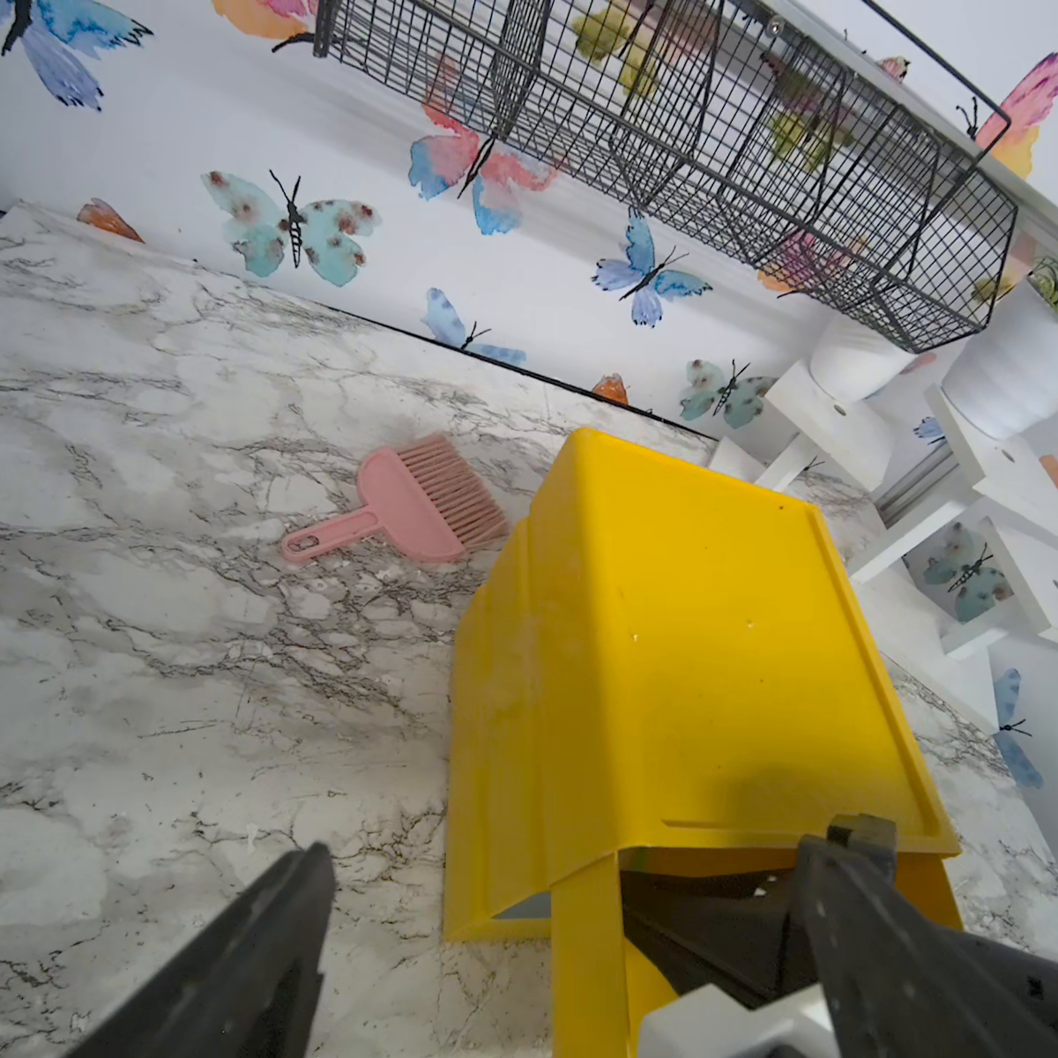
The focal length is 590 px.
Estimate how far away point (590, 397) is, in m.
0.79
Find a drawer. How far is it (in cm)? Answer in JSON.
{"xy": [588, 955], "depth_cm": 20.4}
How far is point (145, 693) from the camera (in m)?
0.35
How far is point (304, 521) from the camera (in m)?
0.47
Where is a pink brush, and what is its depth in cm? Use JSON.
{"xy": [407, 505], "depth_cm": 51.0}
